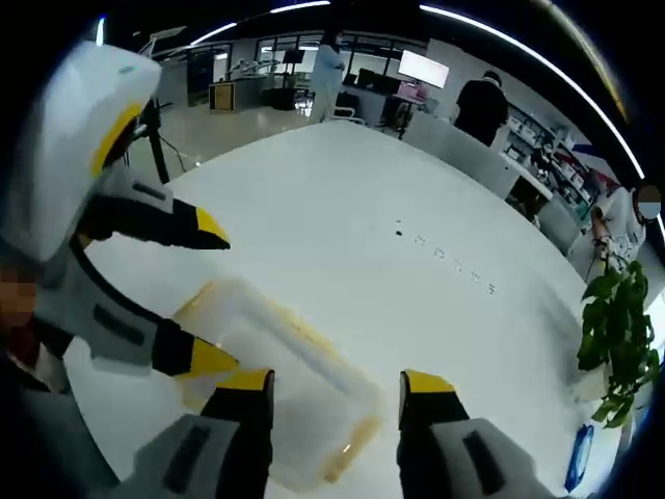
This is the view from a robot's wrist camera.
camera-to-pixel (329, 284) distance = 0.289 meters.
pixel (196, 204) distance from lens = 0.350 meters.
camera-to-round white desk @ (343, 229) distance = 0.362 meters.
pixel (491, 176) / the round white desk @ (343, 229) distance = 0.773 meters.
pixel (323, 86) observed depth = 1.721 meters.
